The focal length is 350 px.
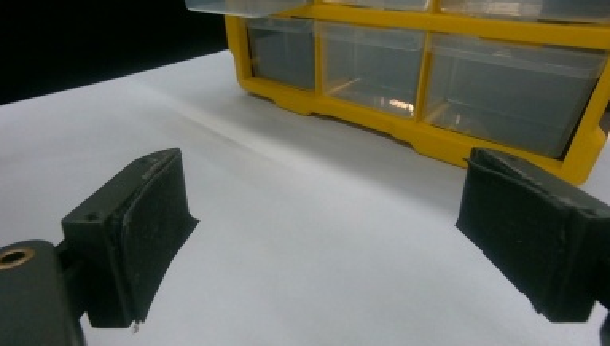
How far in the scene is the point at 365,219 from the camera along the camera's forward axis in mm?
263

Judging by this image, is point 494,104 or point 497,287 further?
point 494,104

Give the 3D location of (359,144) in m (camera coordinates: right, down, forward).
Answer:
(0.056, -0.030, 0.359)

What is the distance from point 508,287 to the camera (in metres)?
0.20

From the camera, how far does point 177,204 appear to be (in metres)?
0.09

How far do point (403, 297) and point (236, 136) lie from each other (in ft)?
0.83

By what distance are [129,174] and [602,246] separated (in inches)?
4.13

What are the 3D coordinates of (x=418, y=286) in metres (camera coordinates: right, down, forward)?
(0.068, 0.069, 0.210)

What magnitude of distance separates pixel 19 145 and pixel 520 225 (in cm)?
49.6

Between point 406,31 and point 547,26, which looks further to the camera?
point 406,31

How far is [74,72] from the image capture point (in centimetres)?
64.1

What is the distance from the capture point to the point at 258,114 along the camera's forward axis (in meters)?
0.43

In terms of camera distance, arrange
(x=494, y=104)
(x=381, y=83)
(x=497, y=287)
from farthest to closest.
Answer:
(x=381, y=83) > (x=494, y=104) > (x=497, y=287)

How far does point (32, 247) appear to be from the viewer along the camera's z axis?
0.06 metres

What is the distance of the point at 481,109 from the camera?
0.964ft

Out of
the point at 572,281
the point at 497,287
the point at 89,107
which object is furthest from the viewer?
the point at 89,107

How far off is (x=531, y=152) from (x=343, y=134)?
0.564ft

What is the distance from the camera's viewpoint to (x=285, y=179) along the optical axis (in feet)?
1.02

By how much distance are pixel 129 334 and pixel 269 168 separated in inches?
7.07

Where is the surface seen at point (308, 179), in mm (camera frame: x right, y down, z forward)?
(3, 6, 311)

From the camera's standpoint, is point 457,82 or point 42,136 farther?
point 42,136

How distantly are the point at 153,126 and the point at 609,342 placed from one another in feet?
1.42

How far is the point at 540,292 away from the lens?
81 millimetres
